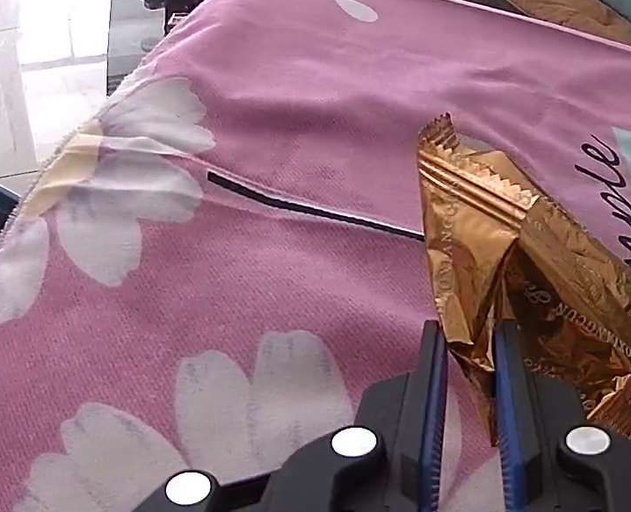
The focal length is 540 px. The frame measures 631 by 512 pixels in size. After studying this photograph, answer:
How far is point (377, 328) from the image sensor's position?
18.3cm

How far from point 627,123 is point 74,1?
2098mm

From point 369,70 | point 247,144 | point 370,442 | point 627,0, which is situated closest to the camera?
point 370,442

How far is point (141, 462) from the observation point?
0.478 ft

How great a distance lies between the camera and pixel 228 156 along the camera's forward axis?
229mm

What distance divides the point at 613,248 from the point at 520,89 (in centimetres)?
12.7

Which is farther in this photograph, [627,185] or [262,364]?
[627,185]

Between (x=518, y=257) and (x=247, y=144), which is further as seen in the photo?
(x=247, y=144)

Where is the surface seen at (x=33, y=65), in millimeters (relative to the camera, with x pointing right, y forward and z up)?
(-962, 1517, 564)

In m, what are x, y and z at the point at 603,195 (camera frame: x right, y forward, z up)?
(0.150, 0.253, 0.031)

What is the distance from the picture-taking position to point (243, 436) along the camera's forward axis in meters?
0.16

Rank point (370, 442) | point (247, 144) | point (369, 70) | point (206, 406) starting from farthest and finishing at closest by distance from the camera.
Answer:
point (369, 70), point (247, 144), point (206, 406), point (370, 442)

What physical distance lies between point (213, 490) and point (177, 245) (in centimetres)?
13.0

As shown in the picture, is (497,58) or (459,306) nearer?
(459,306)

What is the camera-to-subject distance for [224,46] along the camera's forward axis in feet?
0.92

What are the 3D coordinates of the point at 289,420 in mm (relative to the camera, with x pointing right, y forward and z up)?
(-10, 164, -51)

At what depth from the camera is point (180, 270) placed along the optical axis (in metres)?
0.19

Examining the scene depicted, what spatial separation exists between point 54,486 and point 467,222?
0.454ft

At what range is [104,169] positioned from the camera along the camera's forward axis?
21.3 centimetres

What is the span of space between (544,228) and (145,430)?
0.13 meters

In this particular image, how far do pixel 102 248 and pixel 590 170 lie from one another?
24.6 centimetres

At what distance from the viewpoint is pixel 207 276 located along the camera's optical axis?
19.1 centimetres

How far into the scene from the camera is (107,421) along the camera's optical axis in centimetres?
15.0
